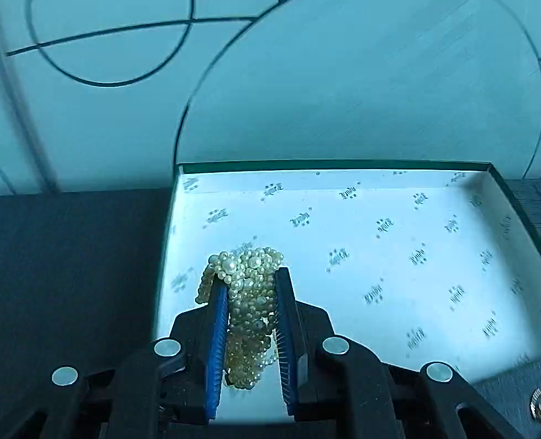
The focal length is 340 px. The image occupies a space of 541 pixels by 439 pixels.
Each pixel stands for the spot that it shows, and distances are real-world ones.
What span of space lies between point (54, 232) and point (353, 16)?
33.1cm

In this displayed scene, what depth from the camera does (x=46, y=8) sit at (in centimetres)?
19.4

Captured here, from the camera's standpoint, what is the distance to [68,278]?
242 mm

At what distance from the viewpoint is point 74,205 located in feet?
0.973

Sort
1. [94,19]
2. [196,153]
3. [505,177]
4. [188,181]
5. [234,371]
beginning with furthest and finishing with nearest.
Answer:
[505,177] → [196,153] → [188,181] → [94,19] → [234,371]

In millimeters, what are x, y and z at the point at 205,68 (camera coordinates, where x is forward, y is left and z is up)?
(266, 55, 129)

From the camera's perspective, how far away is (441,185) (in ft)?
1.077

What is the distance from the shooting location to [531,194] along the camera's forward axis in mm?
342

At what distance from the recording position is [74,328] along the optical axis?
0.704 feet

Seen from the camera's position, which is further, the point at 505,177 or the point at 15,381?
the point at 505,177

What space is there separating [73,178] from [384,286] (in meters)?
0.337

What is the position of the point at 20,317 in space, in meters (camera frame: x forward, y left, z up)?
(0.211, 0.200, -0.084)

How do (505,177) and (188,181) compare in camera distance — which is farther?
(505,177)

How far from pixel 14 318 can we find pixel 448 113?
463 millimetres

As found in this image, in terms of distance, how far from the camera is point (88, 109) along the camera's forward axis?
0.909ft

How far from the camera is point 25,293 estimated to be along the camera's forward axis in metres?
0.226

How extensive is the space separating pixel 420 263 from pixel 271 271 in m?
0.192

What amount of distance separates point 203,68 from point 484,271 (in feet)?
1.018

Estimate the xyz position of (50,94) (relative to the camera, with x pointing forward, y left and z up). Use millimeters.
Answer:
(256, 209, 117)

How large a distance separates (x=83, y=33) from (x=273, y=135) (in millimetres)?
203

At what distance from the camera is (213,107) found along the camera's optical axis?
0.972ft

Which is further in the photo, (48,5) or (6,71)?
(6,71)

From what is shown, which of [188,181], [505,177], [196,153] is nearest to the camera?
[188,181]
